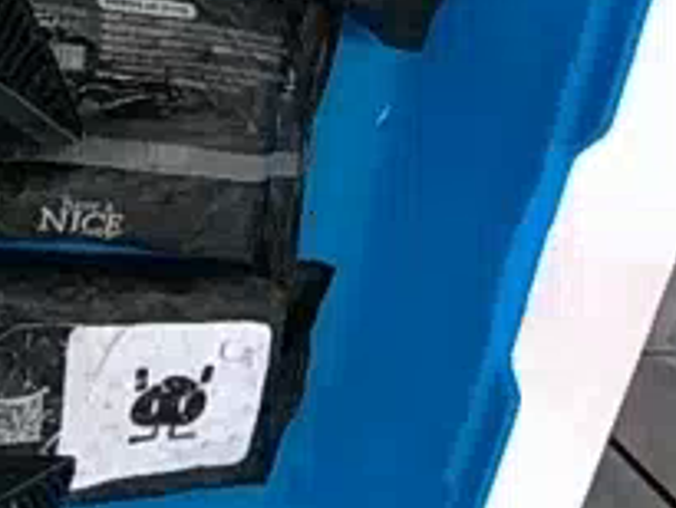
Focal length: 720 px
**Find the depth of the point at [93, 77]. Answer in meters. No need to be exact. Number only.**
0.18

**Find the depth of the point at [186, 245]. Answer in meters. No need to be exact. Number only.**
0.21

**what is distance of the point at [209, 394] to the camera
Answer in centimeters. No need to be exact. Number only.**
23

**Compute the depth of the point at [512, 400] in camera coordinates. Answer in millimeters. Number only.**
238

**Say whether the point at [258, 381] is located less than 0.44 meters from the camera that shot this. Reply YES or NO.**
YES

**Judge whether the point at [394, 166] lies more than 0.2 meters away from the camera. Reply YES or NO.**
YES

